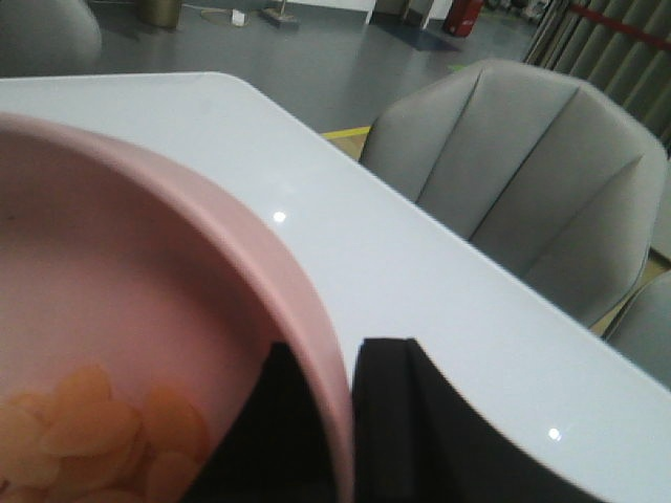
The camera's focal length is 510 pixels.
Question: Seen from the camera, which is farther off, the point at (622, 339) or the point at (386, 368)?
Answer: The point at (622, 339).

Question: how far between the point at (213, 469) and the point at (380, 434)
Answer: 2.6 cm.

Question: Looking at this photo, what's the depth of the point at (213, 469)?
Answer: 7.2 cm.

Question: How far is the point at (310, 379) from me, looking through this camera?
Answer: 8.4 cm.

Question: Which is farther away in this picture, the point at (55, 332) or the point at (380, 434)?
Answer: The point at (55, 332).

Question: distance the point at (55, 332) and the point at (310, 379)
Answer: 9.7 cm.

